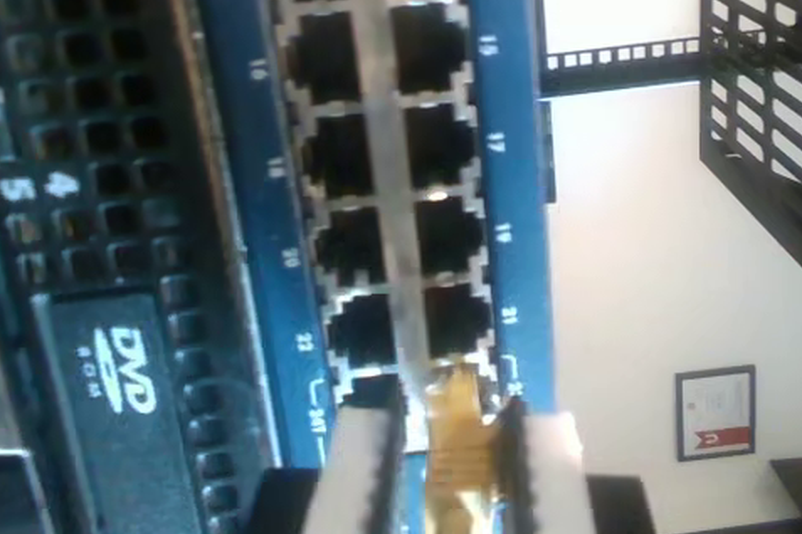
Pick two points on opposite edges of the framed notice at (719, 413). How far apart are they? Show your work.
Physical size ≈ 31.7 cm
Edge pixels: (676, 413), (754, 413)
Apparent size = 754 - 676 = 78 px
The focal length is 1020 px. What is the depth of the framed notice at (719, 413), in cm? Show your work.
Distance from the camera = focal length × physical size / apparent size = 1020 × 31.7 / 78 = 414.5 cm
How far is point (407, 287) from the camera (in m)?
0.154
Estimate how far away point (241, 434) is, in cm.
14.8
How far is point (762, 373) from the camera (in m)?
3.798
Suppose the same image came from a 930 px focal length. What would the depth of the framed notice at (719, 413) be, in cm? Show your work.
Distance from the camera = focal length × physical size / apparent size = 930 × 31.7 / 78 = 378.0 cm
